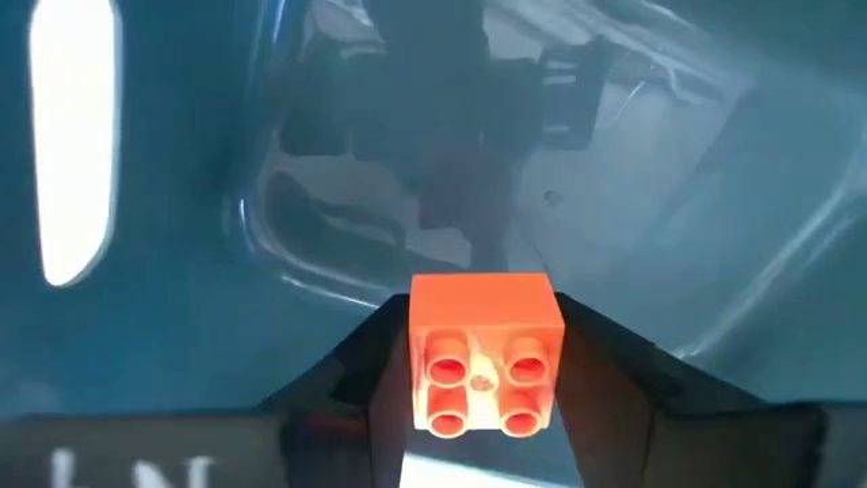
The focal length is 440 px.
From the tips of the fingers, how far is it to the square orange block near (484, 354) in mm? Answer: 20
